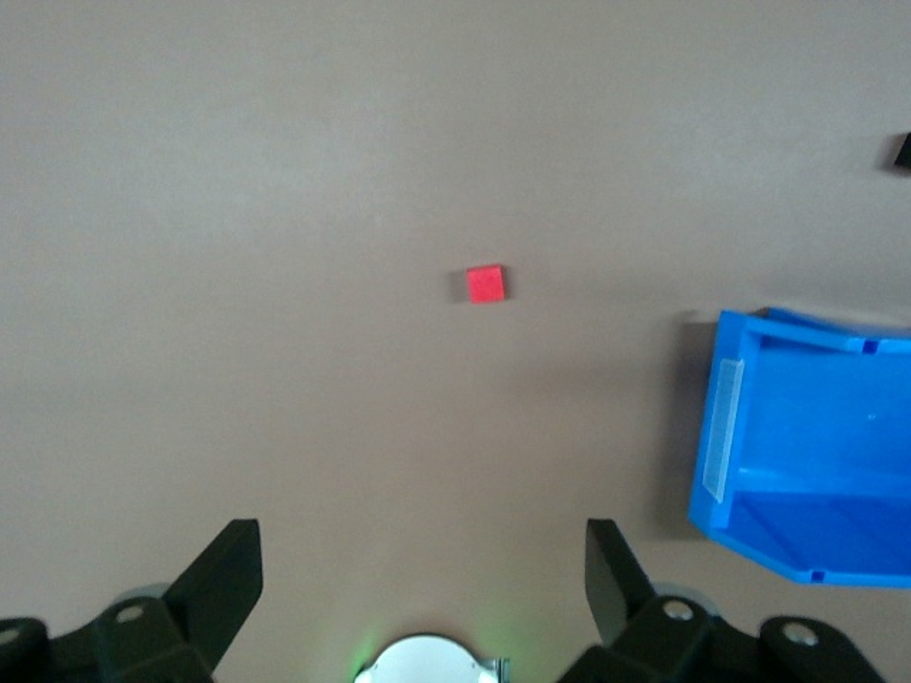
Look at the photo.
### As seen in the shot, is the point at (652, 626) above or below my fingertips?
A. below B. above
A

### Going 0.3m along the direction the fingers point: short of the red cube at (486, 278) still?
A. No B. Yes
B

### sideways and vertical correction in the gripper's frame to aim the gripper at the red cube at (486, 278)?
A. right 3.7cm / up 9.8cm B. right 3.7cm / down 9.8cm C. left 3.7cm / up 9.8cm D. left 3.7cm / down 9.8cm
A

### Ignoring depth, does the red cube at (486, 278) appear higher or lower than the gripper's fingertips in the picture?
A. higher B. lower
A

